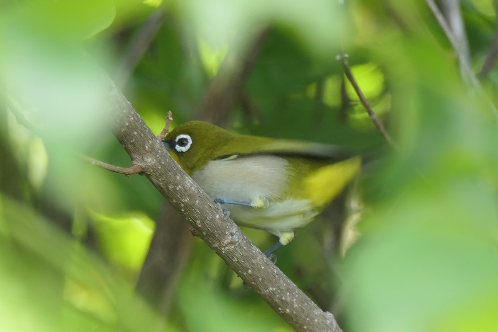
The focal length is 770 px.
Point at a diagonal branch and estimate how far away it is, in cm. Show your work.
Location: (364, 100)
Edges: (339, 54), (396, 150)
Size in the image = √((396 − 339)² + (150 − 54)²) = 112 px
True size ≈ 5.8 cm
Distance = focal length × true size ÷ size in the image = 770 × 5.8 ÷ 112 = 39.9 cm
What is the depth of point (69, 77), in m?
0.218
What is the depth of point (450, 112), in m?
0.325
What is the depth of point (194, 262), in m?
0.473
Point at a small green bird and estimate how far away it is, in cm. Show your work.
Location: (262, 176)
Edges: (166, 147), (336, 194)
Size in the image = √((336 − 166)² + (194 − 147)²) = 176 px
True size ≈ 10.1 cm
Distance = focal length × true size ÷ size in the image = 770 × 10.1 ÷ 176 = 44.2 cm
